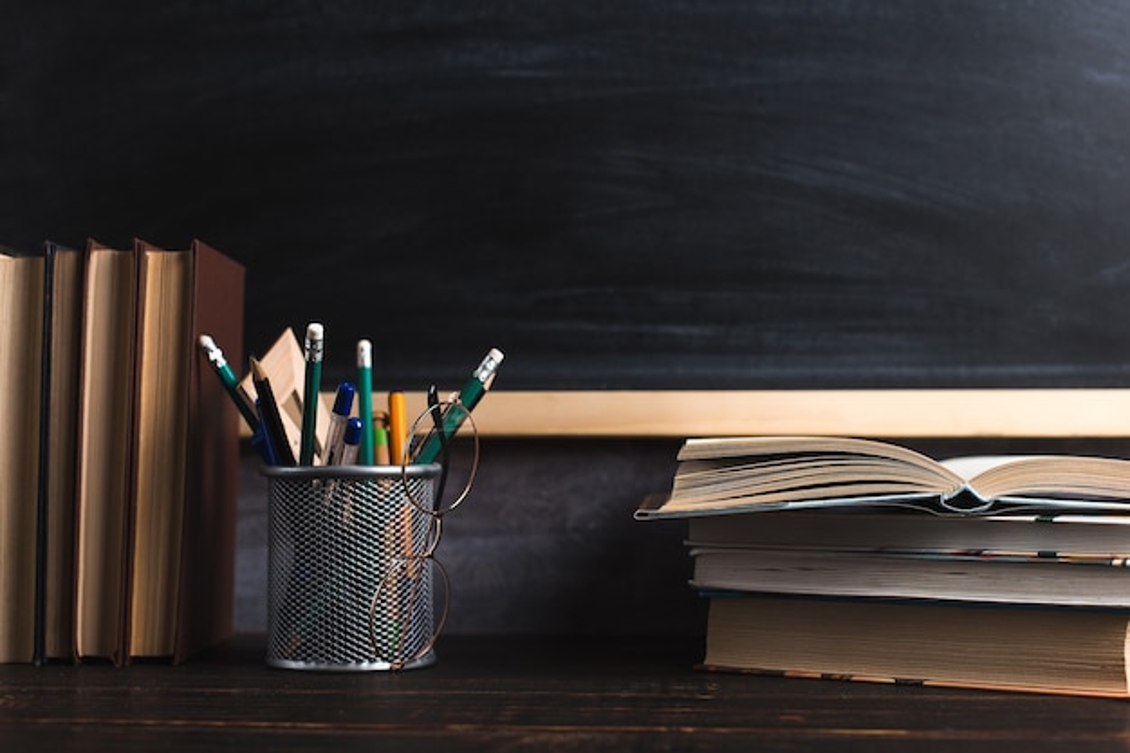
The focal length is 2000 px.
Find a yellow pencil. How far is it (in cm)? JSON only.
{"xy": [398, 427], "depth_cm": 99.8}
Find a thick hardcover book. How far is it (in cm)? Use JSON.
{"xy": [103, 450], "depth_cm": 99.5}
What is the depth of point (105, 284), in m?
1.00
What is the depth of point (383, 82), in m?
1.13
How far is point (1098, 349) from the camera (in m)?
1.08
